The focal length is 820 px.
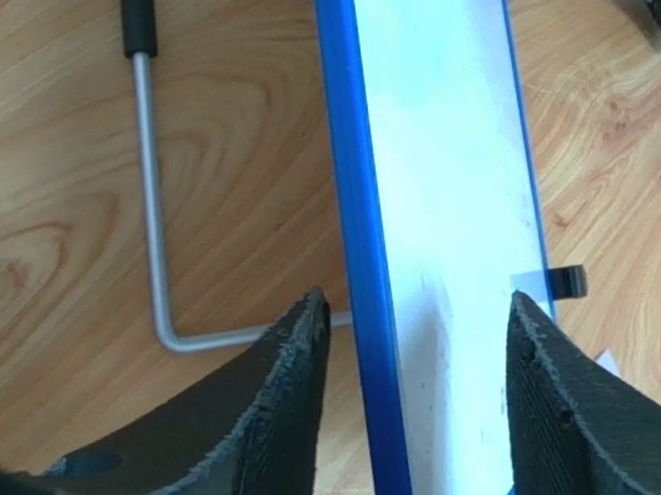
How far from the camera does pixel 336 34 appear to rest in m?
0.131

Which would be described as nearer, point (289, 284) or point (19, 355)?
point (19, 355)

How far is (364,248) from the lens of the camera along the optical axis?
0.125 meters

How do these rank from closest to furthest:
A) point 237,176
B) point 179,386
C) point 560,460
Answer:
point 560,460 → point 179,386 → point 237,176

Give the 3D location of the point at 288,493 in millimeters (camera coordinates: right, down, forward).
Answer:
(-5, 32, 110)

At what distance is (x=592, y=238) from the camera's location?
37.1 centimetres

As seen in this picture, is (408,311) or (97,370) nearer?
(408,311)

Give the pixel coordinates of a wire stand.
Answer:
(145, 130)

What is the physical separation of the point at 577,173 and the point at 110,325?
226mm

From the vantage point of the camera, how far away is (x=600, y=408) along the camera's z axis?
0.316 ft

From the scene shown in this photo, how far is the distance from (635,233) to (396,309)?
0.296 meters

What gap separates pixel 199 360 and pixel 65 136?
7.9 centimetres

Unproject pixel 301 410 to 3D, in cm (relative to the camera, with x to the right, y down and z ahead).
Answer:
(-0.4, 2.3, 11.6)

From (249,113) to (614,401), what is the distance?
208 mm

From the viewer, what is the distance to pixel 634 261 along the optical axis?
38.4 centimetres

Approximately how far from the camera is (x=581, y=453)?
0.082 meters

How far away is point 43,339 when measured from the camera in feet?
0.789

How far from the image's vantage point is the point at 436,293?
0.150 m
